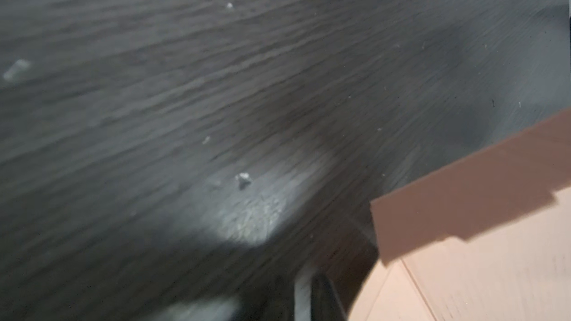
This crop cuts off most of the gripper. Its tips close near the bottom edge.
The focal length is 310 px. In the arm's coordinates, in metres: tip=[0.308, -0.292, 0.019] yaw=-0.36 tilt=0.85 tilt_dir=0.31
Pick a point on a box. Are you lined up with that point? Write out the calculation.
Box: pixel (515, 318)
Going straight down, the gripper lands at: (284, 288)
Offset right in the picture ≈ 0.138 m
Offset up in the picture ≈ -0.049 m
Picture right, in the arm's axes = (cos(yaw), sin(yaw)) = (cos(-0.36), sin(-0.36)) = (0.936, -0.352)
Picture up, in the arm's axes = (-sin(yaw), cos(yaw)) = (0.352, 0.936)
Move = offset right × picture right + offset up × picture up = 0.138 × (0.936, -0.352) + (-0.049) × (0.352, 0.936) = (0.112, -0.094) m
New position = tip + move = (0.308, -0.292) + (0.112, -0.094) = (0.420, -0.386) m
Length of the move = √(0.112² + (-0.094)²) = 0.146 m
Lined up (within 0.02 m)? 0.146 ≥ 0.02, so no
